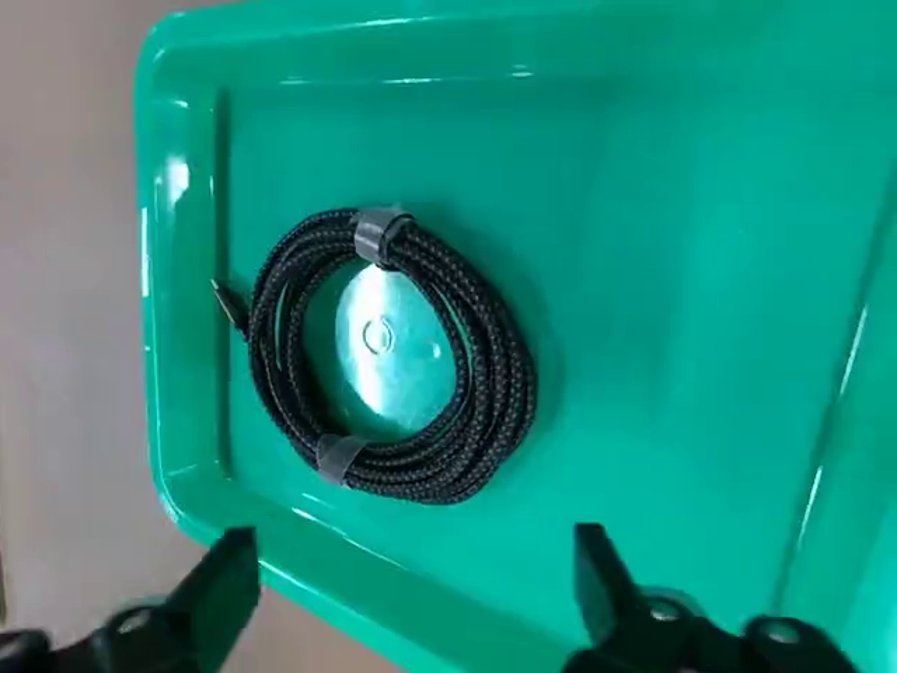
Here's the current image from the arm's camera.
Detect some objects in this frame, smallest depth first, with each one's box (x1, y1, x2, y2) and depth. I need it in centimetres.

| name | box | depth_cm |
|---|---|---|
| green plastic tray | [136, 0, 897, 672] | 17.4 |
| black braided cable | [223, 209, 537, 505] | 20.6 |

